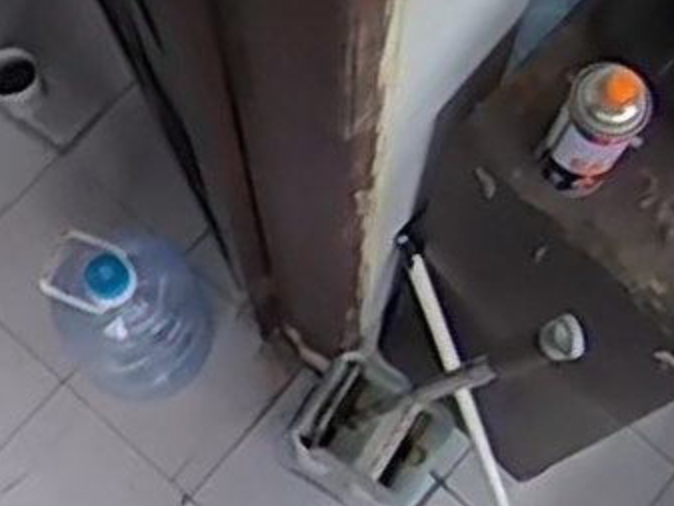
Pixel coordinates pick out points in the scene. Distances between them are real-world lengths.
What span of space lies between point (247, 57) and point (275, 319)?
1.107 metres

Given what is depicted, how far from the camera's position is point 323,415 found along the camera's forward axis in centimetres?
198.7

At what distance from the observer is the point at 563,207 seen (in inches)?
48.75

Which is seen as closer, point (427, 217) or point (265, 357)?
point (427, 217)

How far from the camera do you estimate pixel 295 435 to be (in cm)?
199.7

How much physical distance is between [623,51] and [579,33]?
0.155 ft

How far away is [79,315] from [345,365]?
403 millimetres

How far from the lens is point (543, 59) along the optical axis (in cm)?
125.9

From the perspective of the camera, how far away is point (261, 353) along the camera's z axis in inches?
86.92

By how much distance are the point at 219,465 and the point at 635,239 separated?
109.5 cm

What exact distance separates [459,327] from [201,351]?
0.595 m

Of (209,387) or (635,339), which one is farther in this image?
(209,387)

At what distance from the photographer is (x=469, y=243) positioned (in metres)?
1.458

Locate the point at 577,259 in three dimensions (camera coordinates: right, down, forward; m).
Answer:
(0.231, 0.006, 1.257)

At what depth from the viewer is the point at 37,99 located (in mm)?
2303

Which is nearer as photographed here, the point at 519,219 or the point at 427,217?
the point at 519,219

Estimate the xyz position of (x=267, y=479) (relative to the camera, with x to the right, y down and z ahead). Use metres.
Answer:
(-0.114, 0.368, 2.168)

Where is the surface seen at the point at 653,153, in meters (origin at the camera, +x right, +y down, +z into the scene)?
(0.308, -0.097, 1.265)

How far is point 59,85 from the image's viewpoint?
88.42 inches

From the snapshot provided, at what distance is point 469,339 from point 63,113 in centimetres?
95.0

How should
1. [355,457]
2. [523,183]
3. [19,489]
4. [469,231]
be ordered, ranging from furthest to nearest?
[19,489] > [355,457] > [469,231] > [523,183]

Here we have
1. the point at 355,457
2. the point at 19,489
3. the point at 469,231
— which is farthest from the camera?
the point at 19,489

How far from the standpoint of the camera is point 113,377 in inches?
81.38
